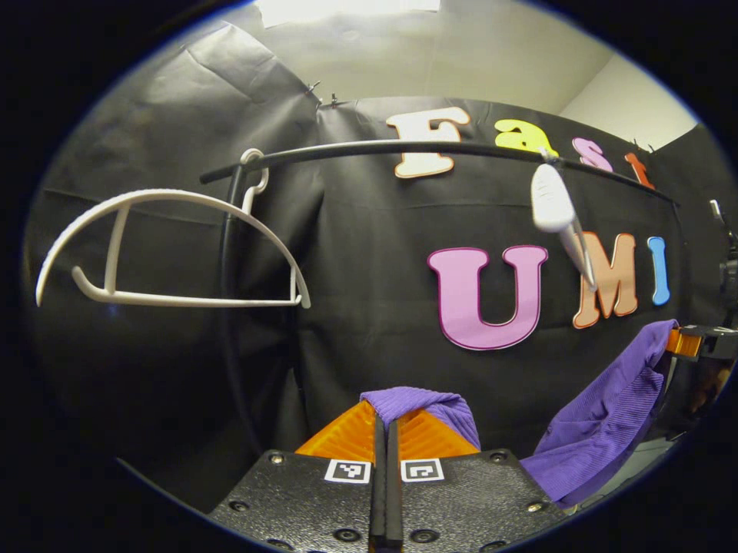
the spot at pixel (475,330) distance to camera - 20.9 in.
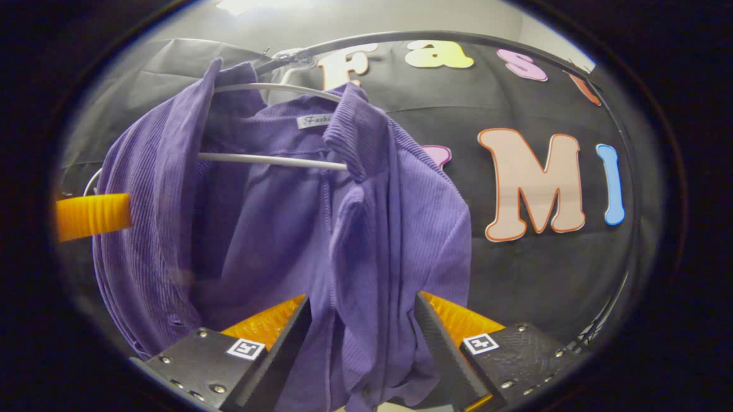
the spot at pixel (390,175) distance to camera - 6.8 in.
